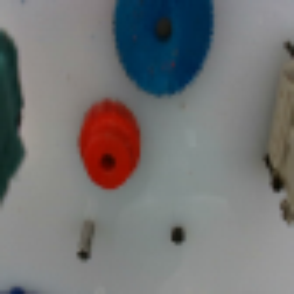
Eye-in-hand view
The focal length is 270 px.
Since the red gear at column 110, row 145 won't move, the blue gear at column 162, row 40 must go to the left in the image to meet it.
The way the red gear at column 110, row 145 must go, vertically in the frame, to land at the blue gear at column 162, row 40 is up.
